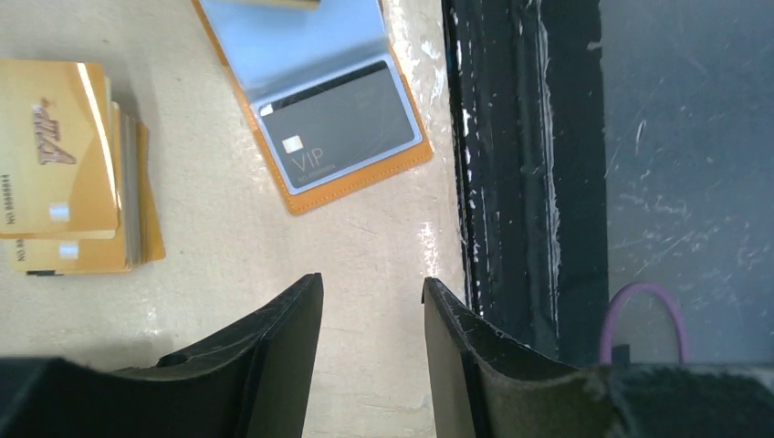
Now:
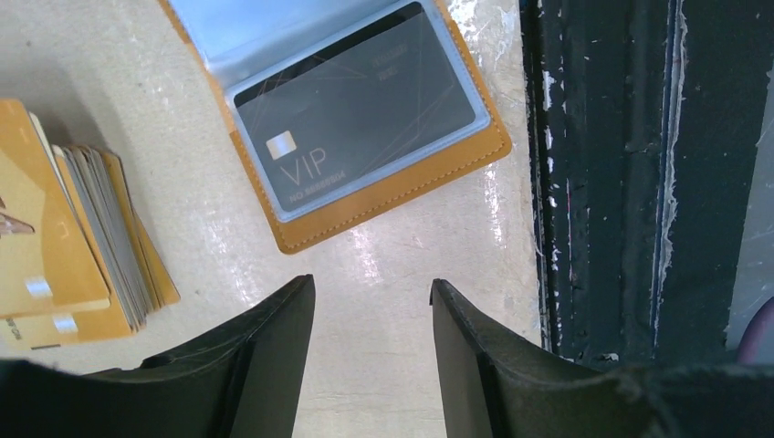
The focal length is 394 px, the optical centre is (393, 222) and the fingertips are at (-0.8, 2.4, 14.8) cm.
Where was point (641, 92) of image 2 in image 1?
[527, 132]
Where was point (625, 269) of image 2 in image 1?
[529, 266]
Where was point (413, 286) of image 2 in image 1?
[365, 265]
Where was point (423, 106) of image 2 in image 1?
[384, 127]
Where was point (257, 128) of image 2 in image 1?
[276, 131]
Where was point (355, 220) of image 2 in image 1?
[337, 195]
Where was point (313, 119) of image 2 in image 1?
[315, 129]
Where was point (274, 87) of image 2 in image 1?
[288, 104]
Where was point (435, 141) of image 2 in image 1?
[390, 149]
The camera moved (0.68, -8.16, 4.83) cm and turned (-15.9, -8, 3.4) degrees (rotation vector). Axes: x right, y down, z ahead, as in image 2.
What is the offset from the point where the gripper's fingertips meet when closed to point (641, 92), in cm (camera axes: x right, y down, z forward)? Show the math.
Match in image 1: (527, 132)
Lens distortion: small
Without the rotation = (527, 132) rotated by (15.9, 8, -3.4) degrees = (603, -17)
Disparity in y = -17 - 92 = -109 px
Pixels from centre = -17 - 222 = -239 px
Depth = (focal length × move down - pixels from centre × move ahead) / disparity = (394 × (-8.16) - (-239) × 4.83) / (-109) = (-3215.04 - (-1154.37)) / (-109) = -2060.67 / (-109) = 18.9 cm
Right of the camera = (x - centre x) × depth / focal length = (641 - 393) × 18.9 / 394 = 11.9 cm
Down from the camera = (y - centre y) × depth / focal length = (92 - 222) × 18.9 / 394 = -6.2 cm
Offset = (right, down, depth) - fingertips = (11.9, -6.2, 18.9) - (-0.8, 2.4, 14.8) = (12.7, -8.6, 4.1) cm
Would closing now pinch that exact spot? no
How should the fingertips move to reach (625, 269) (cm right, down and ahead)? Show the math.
Match in image 1: (529, 266)
Lens distortion: small
Without the rotation = (529, 266) rotated by (15.9, 8, -3.4) degrees = (596, 145)
Disparity in y = 145 - 269 = -124 px
Pixels from centre = 145 - 222 = -77 px
Depth = (focal length × move down - pixels from centre × move ahead) / disparity = (394 × (-8.16) - (-77) × 4.83) / (-124) = (-3215.04 - (-371.91)) / (-124) = -2843.13 / (-124) = 22.9 cm
Right of the camera ≈ 13.6 cm
Down from the camera ≈ 2.8 cm
Offset = (right, down, depth) - fingertips = (13.6, 2.8, 22.9) - (-0.8, 2.4, 14.8) = (14.4, 0.4, 8.1) cm
Would closing now pinch that exact spot? no
